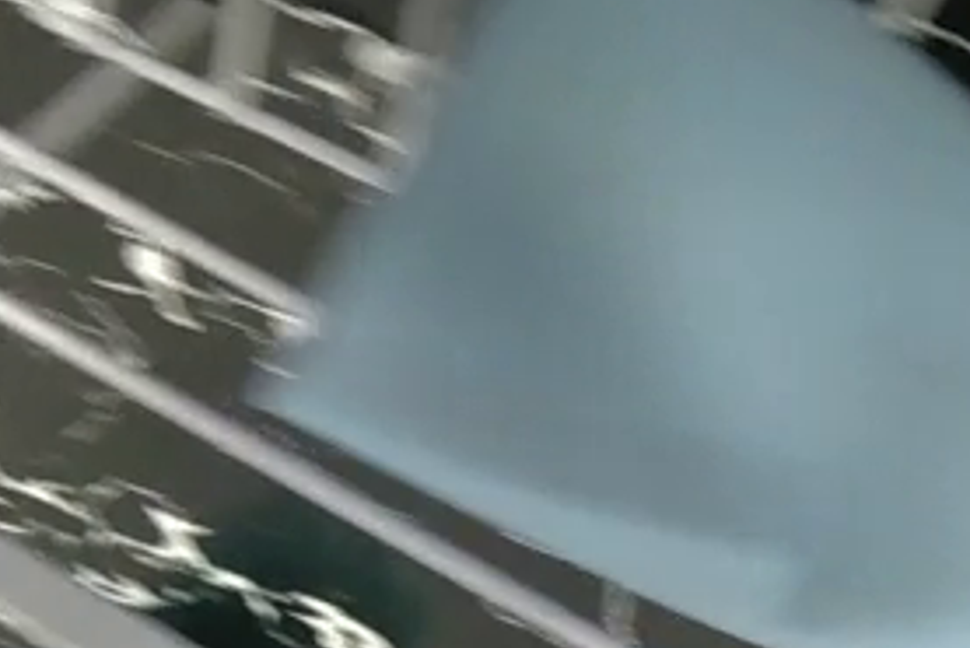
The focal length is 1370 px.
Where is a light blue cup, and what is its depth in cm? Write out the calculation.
Pixel: (723, 302)
Opposite edges: (670, 604), (967, 96)
Size in pixels = sqrt((967 - 670)**2 + (604 - 96)**2) = 588 px
True size ~ 6.7 cm
Depth = focal length * true size / size in pixels = 1370 * 6.7 / 588 = 15.6 cm
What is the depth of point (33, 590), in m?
0.400
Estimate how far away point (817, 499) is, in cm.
15.1
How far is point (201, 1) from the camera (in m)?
0.250
